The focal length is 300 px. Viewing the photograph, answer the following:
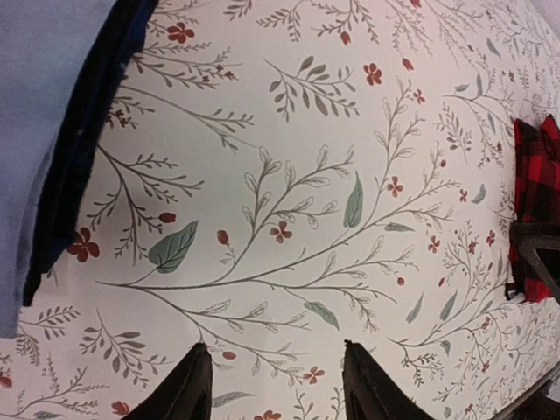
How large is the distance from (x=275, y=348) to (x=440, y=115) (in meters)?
0.213

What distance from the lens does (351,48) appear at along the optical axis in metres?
0.179

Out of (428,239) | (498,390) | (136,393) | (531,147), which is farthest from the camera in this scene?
(498,390)

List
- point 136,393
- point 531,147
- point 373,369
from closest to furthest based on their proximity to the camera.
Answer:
point 373,369
point 136,393
point 531,147

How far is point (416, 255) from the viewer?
20.4 centimetres

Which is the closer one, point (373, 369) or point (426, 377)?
point (373, 369)

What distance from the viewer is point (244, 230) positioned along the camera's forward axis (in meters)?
0.160

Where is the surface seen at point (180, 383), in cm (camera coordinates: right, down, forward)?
(-2.5, 4.7, 6.6)

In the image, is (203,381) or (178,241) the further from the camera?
(178,241)

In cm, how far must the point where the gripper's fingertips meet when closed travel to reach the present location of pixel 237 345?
7.8

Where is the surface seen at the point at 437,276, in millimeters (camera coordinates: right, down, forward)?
(131, 58, 215)

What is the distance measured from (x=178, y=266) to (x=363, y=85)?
0.527 feet

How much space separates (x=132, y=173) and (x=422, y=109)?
202 millimetres

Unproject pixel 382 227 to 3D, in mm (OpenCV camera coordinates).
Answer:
(71, 14, 191)

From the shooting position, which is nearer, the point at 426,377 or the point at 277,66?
the point at 277,66

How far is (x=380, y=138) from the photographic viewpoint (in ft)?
0.617

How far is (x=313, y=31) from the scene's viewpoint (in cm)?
16.9

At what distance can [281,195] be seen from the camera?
0.547 feet

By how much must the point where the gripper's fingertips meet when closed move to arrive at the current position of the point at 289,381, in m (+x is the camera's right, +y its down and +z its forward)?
(0.008, 0.064, 0.080)

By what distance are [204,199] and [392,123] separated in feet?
0.444

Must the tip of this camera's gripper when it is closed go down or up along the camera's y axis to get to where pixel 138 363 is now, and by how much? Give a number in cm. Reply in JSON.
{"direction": "down", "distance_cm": 3.8}

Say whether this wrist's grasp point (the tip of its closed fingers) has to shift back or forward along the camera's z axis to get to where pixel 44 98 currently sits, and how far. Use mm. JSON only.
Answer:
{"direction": "back", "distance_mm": 17}

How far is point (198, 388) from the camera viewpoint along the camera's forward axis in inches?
2.97

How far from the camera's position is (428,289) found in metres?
0.211

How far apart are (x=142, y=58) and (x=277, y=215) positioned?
11.6 cm

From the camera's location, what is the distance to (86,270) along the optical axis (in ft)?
0.433

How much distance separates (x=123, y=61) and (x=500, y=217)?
0.342 m
